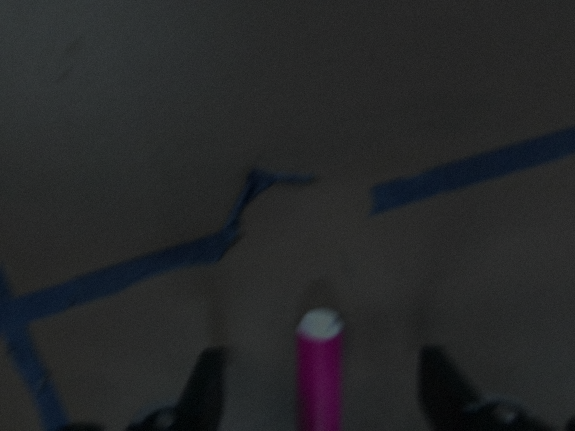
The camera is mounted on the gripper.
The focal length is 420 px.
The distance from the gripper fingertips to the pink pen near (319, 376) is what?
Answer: 16 millimetres
